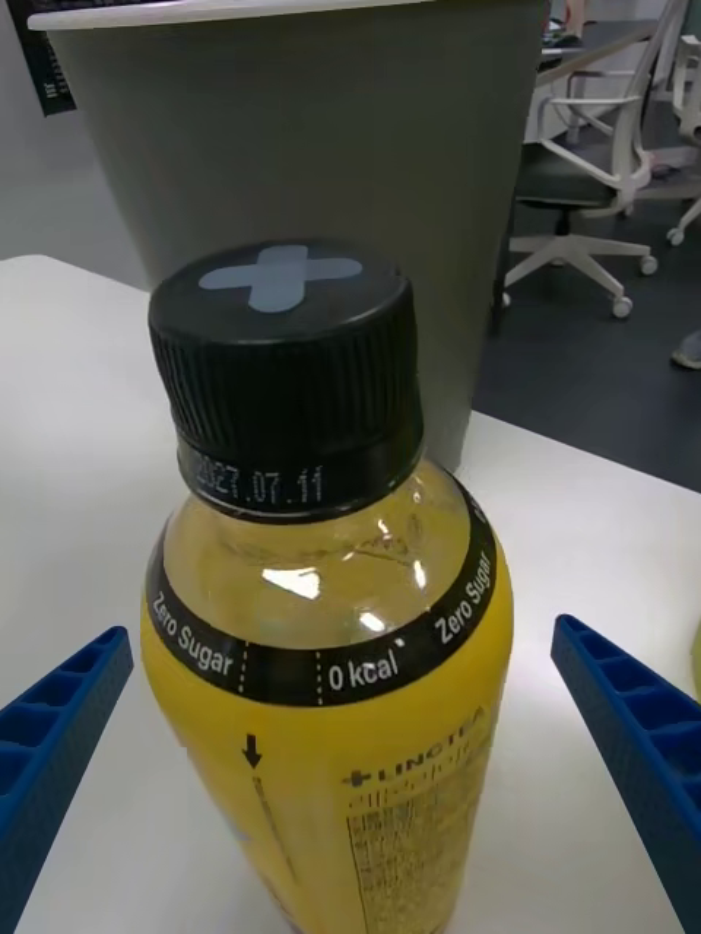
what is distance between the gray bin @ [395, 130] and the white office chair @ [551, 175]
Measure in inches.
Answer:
About 75.1 inches, straight-line.
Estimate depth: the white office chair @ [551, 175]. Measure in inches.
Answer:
Looks like 70.3 inches.
